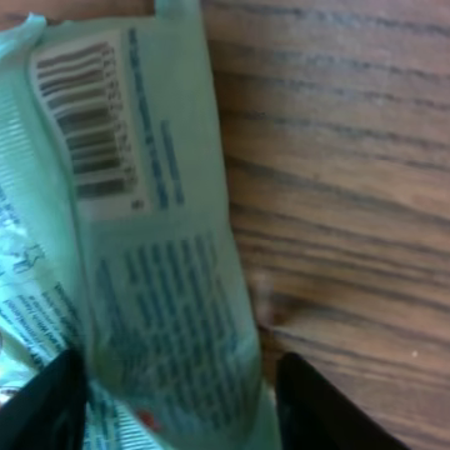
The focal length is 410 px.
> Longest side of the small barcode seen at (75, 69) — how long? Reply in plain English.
The real-world length of the small barcode seen at (75, 69) comes to approximately 2.8cm.
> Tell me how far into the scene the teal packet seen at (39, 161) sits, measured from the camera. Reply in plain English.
The camera sees the teal packet seen at (39, 161) at a depth of 7.5cm.
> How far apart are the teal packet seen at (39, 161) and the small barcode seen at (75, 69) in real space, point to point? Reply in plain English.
The distance of the teal packet seen at (39, 161) from the small barcode seen at (75, 69) is about 1.9cm.
